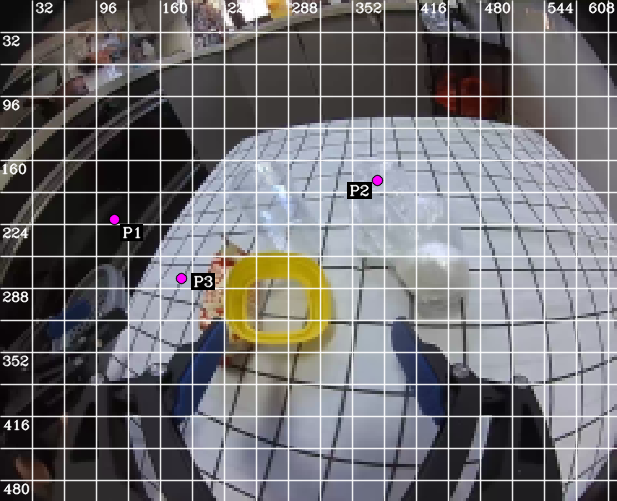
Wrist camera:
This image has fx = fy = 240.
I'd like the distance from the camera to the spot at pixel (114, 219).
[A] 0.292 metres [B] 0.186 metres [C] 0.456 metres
C
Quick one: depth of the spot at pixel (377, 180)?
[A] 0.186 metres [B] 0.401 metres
A
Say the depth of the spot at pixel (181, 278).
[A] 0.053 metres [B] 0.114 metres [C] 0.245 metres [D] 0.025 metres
C
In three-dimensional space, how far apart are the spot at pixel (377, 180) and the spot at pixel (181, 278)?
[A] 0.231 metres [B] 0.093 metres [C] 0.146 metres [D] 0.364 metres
A
